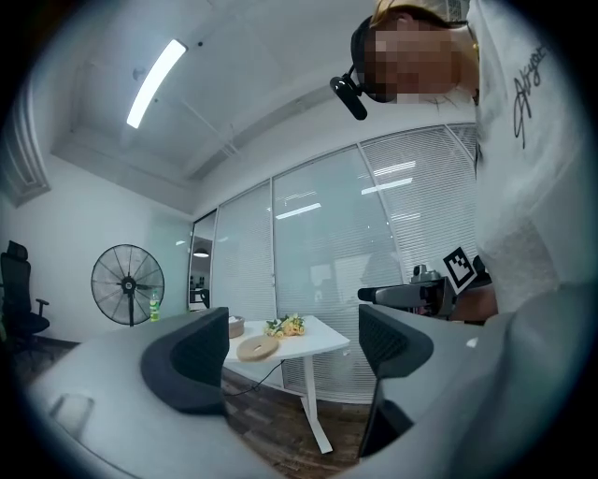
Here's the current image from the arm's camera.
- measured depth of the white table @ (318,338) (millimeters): 601
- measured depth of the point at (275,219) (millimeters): 1502
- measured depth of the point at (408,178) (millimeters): 990
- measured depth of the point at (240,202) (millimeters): 1873
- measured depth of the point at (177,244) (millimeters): 2076
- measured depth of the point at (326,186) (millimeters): 1323
